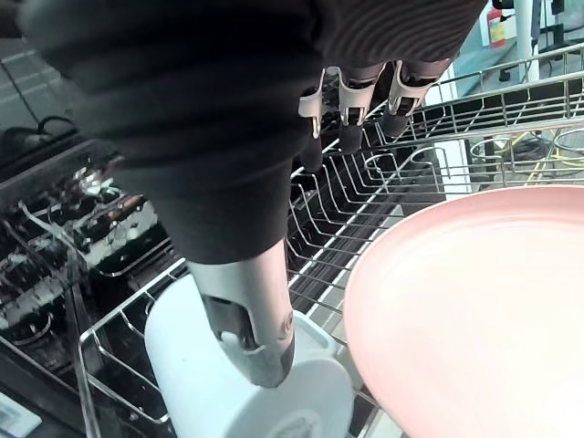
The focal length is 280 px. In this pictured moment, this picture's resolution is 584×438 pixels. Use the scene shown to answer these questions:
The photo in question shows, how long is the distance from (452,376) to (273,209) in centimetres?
16.4

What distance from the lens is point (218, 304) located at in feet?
0.254

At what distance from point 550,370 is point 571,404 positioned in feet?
0.062

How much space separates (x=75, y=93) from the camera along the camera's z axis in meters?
0.048

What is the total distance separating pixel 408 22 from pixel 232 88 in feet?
0.149

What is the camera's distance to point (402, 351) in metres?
0.181

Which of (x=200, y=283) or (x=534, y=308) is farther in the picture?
(x=534, y=308)

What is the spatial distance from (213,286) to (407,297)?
0.179m

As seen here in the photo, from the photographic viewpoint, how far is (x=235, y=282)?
7.2cm

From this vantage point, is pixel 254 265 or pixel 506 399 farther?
pixel 506 399

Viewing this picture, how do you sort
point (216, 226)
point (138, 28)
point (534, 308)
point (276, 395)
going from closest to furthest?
1. point (138, 28)
2. point (216, 226)
3. point (276, 395)
4. point (534, 308)

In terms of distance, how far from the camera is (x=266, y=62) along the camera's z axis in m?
0.046

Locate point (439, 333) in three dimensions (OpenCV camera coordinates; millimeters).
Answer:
(102, 68, 183)

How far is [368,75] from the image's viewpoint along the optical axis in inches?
6.20

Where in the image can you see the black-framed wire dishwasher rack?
[365, 192]

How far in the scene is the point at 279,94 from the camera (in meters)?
0.051

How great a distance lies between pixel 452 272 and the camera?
21.2 cm

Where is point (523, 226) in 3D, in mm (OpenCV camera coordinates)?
(181, -3, 210)
